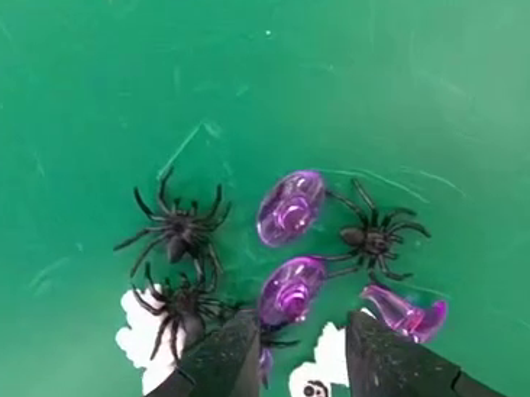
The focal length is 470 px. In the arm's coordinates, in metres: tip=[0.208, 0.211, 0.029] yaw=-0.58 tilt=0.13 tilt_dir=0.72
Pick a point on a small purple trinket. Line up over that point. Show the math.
Small purple trinket: at (288, 210)
Going straight down, the gripper lands at: (293, 294)
Error right in the picture ≈ -0.001 m
Error up in the picture ≈ 0.025 m
Picture right, in the arm's axes = (cos(yaw), sin(yaw)) = (cos(-0.58), sin(-0.58)) = (0.836, -0.548)
Picture up, in the arm's axes = (-sin(yaw), cos(yaw)) = (0.548, 0.836)
Move = error right × picture right + error up × picture up = -0.001 × (0.836, -0.548) + 0.025 × (0.548, 0.836) = (0.013, 0.021) m
New position = tip + move = (0.208, 0.211) + (0.013, 0.021) = (0.221, 0.232) m
Length of the move = √(0.013² + 0.021²) = 0.025 m
Lined up before the move (within 0.02 m)? 0.025 ≥ 0.02, so no
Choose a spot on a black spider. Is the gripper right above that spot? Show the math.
Black spider: at (186, 229)
Going straight down, the gripper lands at: (293, 294)
Error right in the picture ≈ -0.031 m
Error up in the picture ≈ 0.019 m
Picture right, in the arm's axes = (cos(yaw), sin(yaw)) = (cos(-0.58), sin(-0.58)) = (0.836, -0.548)
Picture up, in the arm's axes = (-sin(yaw), cos(yaw)) = (0.548, 0.836)
Move = error right × picture right + error up × picture up = -0.031 × (0.836, -0.548) + 0.019 × (0.548, 0.836) = (-0.016, 0.033) m
New position = tip + move = (0.208, 0.211) + (-0.016, 0.033) = (0.192, 0.244) m
Length of the move = √((-0.016)² + 0.033²) = 0.037 m
Lined up (within 0.02 m)? 0.037 ≥ 0.02, so no
